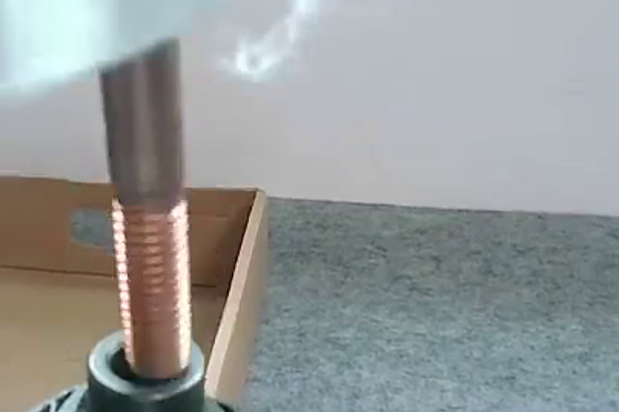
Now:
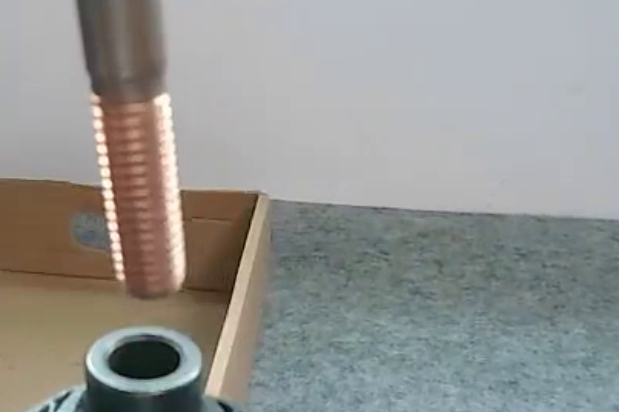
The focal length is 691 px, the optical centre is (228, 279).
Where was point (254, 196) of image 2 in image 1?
[252, 193]
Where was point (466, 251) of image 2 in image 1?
[463, 247]
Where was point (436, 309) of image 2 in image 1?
[434, 305]
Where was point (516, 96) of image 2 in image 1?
[513, 91]
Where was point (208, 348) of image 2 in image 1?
[205, 345]
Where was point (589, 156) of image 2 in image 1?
[586, 151]
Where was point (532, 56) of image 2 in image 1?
[529, 51]
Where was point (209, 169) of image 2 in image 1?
[206, 166]
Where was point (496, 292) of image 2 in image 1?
[494, 288]
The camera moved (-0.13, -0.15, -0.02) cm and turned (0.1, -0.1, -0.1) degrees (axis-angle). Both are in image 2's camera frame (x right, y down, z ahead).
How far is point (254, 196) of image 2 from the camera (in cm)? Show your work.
Match in image 1: (252, 193)
Lens distortion: small
With the camera's turn undone = (252, 193) rotated by (-0.1, 0.1, 0.1) degrees = (253, 194)
Shift in y = 194 − 196 = -2 px, too small to triangulate
Depth ≈ 36.2 cm
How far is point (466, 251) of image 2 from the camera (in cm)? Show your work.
Match in image 1: (463, 247)
Lens distortion: small
With the camera's turn undone = (463, 247) rotated by (-0.1, 0.1, 0.1) degrees = (464, 249)
Shift in x = 464 − 466 = -2 px, too small to triangulate
Depth ≈ 43.1 cm
